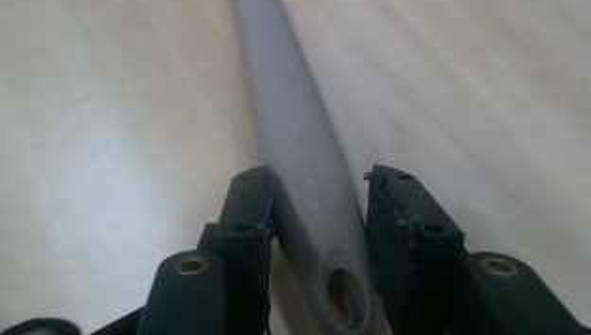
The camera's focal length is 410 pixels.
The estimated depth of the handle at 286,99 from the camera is 4.3 inches.
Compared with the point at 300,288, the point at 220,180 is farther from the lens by 1.4 inches.
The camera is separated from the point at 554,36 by 5.7 inches.
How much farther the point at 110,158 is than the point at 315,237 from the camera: 1.5 inches.
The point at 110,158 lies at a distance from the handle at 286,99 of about 2.4 inches.
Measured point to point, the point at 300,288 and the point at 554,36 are 4.9 inches apart.
